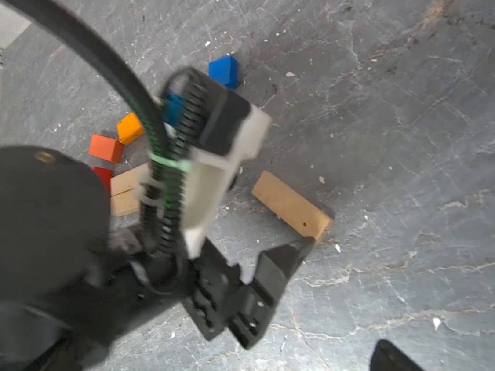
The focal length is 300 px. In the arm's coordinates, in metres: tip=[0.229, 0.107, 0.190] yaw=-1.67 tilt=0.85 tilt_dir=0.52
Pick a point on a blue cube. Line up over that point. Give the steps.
Blue cube: pixel (221, 68)
Going straight down, the gripper lands at: (344, 285)
Error right in the image ≈ -0.107 m
Error up in the image ≈ 0.210 m
Image right, in the arm's axes = (cos(yaw), sin(yaw)) = (cos(-1.67), sin(-1.67)) = (-0.099, -0.995)
Image up, in the arm's axes = (-sin(yaw), cos(yaw)) = (0.995, -0.099)
Move = error right × image right + error up × image up = -0.107 × (-0.099, -0.995) + 0.210 × (0.995, -0.099) = (0.220, 0.086) m
New position = tip + move = (0.229, 0.107) + (0.220, 0.086) = (0.449, 0.193) m
Length of the move = √(0.220² + 0.086²) = 0.236 m
Lined up already (within 0.02 m)? 0.236 ≥ 0.02, so no
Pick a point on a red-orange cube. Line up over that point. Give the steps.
Red-orange cube: pixel (107, 148)
Going straight down, the gripper lands at: (344, 285)
Error right in the image ≈ -0.304 m
Error up in the image ≈ 0.160 m
Image right, in the arm's axes = (cos(yaw), sin(yaw)) = (cos(-1.67), sin(-1.67)) = (-0.099, -0.995)
Image up, in the arm's axes = (-sin(yaw), cos(yaw)) = (0.995, -0.099)
Move = error right × image right + error up × image up = -0.304 × (-0.099, -0.995) + 0.160 × (0.995, -0.099) = (0.189, 0.287) m
New position = tip + move = (0.229, 0.107) + (0.189, 0.287) = (0.418, 0.394) m
Length of the move = √(0.189² + 0.287²) = 0.344 m
Lined up already (within 0.02 m)? 0.344 ≥ 0.02, so no
